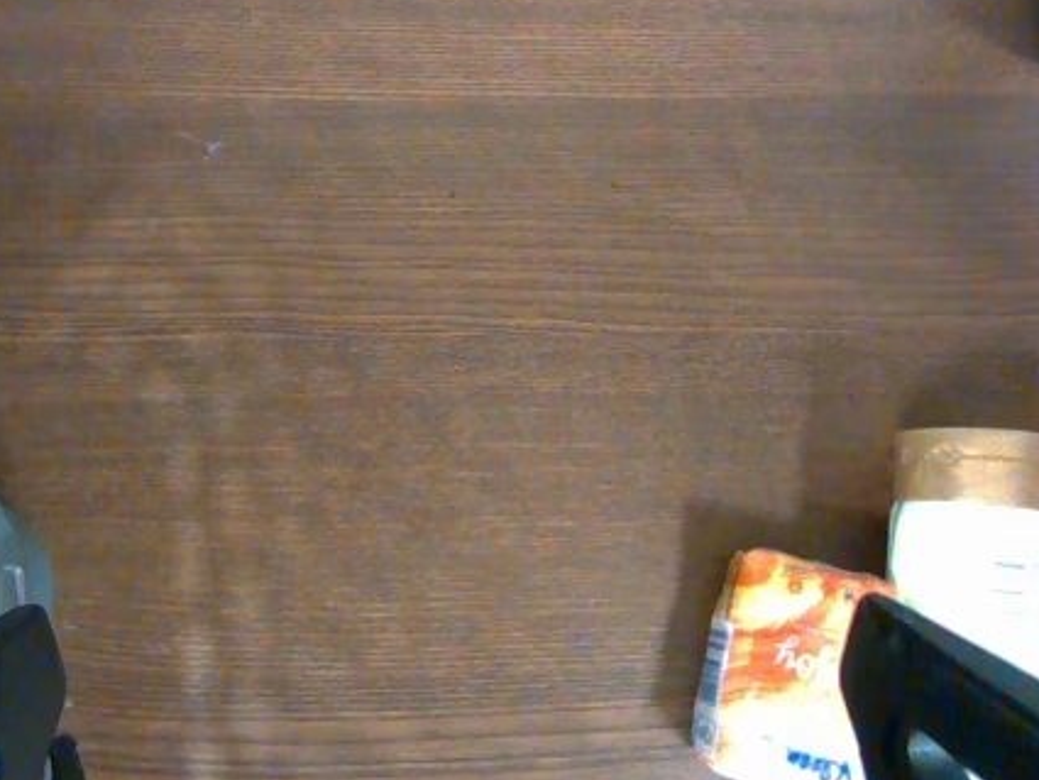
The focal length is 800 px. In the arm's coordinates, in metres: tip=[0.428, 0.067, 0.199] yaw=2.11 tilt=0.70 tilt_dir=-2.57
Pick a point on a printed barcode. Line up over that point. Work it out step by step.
Printed barcode: at (712, 673)
Spot straight below the gripper: (469, 593)
Offset right in the image ≈ 0.085 m
Offset up in the image ≈ -0.027 m
Image right, in the arm's axes = (cos(yaw), sin(yaw)) = (cos(2.11), sin(2.11)) = (-0.513, 0.858)
Image up, in the arm's axes = (-sin(yaw), cos(yaw)) = (-0.858, -0.513)
Move = offset right × image right + offset up × image up = 0.085 × (-0.513, 0.858) + (-0.027) × (-0.858, -0.513) = (-0.020, 0.087) m
Goal = tip + move = (0.428, 0.067) + (-0.020, 0.087) = (0.408, 0.154) m
Distance to move = √((-0.020)² + 0.087²) = 0.089 m
Lined up to begin with (within 0.02 m)? 0.089 ≥ 0.02, so no
